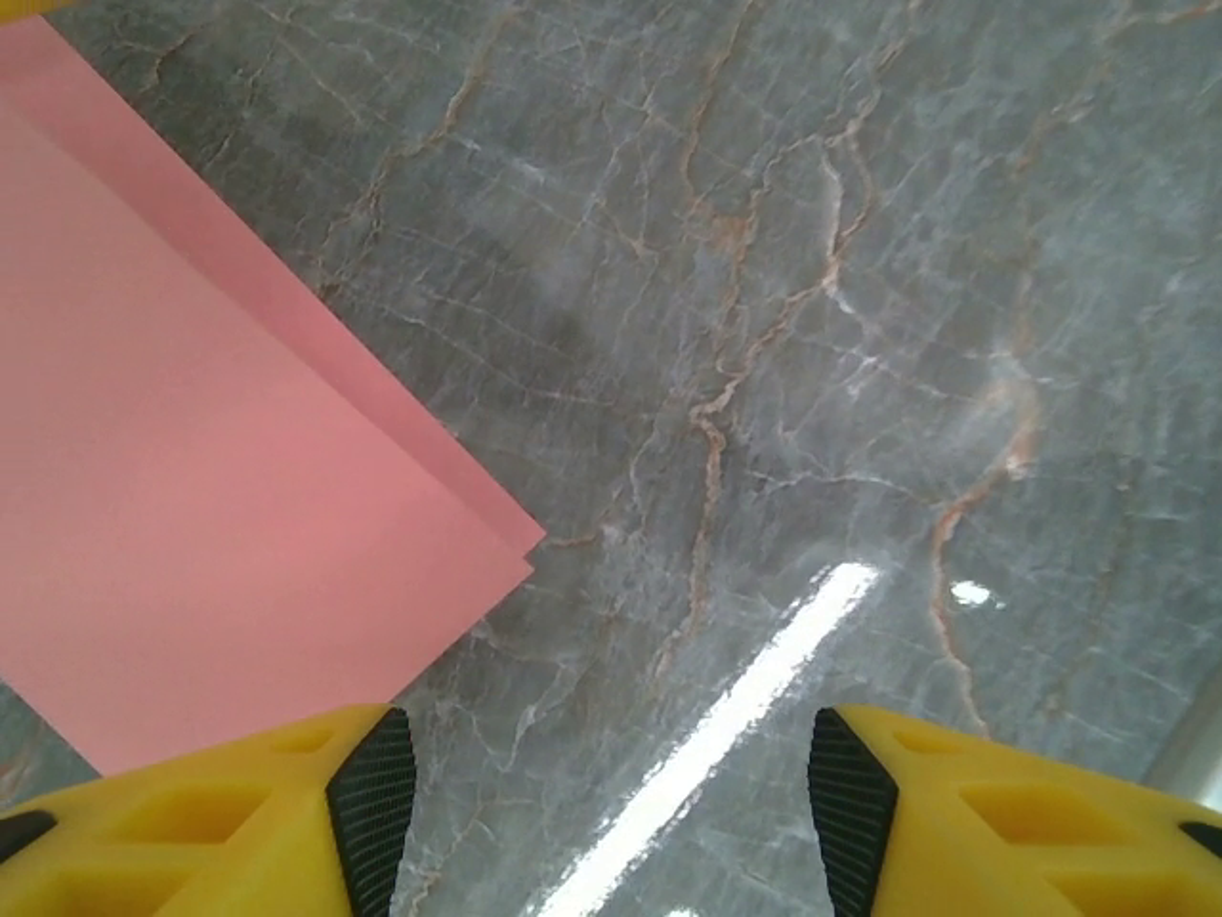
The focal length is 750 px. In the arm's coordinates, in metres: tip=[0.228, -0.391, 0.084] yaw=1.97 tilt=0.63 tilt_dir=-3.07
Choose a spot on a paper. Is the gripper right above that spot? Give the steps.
Paper: at (48, 81)
Where the gripper would land: (541, 665)
Error right in the picture ≈ -0.105 m
Error up in the picture ≈ 0.124 m
Picture right, in the arm's axes = (cos(yaw), sin(yaw)) = (cos(1.97), sin(1.97)) = (-0.389, 0.921)
Picture up, in the arm's axes = (-sin(yaw), cos(yaw)) = (-0.921, -0.389)
Move = error right × picture right + error up × picture up = -0.105 × (-0.389, 0.921) + 0.124 × (-0.921, -0.389) = (-0.073, -0.145) m
New position = tip + move = (0.228, -0.391) + (-0.073, -0.145) = (0.155, -0.536) m
Distance to move = √((-0.073)² + (-0.145)²) = 0.162 m
Lined up (within 0.02 m)? 0.162 ≥ 0.02, so no
